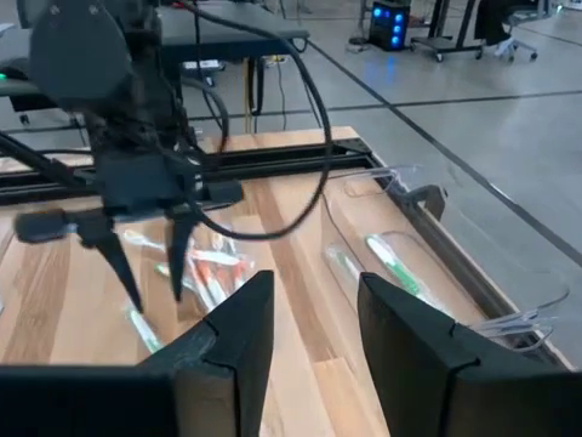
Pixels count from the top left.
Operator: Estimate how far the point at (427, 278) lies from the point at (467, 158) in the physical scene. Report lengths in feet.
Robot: 8.2 ft.
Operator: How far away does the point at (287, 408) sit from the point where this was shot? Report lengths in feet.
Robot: 1.2 ft.
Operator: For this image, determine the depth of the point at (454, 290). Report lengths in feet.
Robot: 1.7 ft.
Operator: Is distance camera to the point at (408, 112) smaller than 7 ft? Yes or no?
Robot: No.
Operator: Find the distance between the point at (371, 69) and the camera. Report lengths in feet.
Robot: 13.9 ft.
